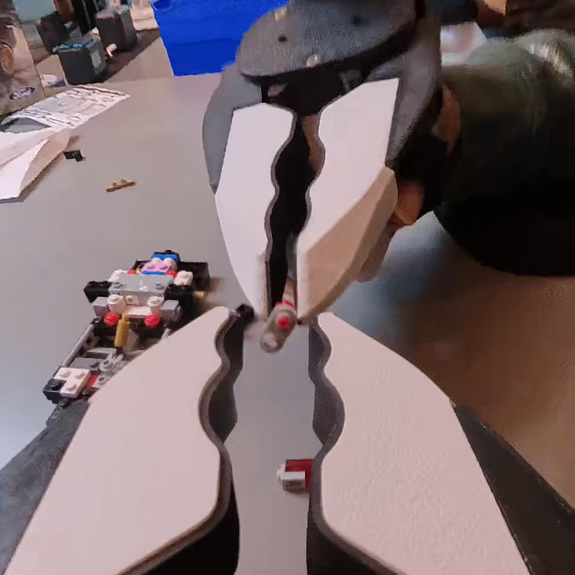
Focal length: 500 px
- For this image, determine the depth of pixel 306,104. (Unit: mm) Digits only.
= 215
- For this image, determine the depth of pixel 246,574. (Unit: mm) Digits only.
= 170
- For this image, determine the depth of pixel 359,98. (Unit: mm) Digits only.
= 191
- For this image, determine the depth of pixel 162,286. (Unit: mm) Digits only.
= 274
